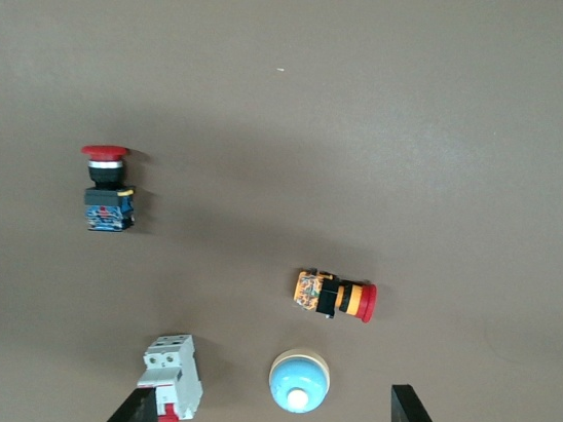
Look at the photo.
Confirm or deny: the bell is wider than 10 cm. No
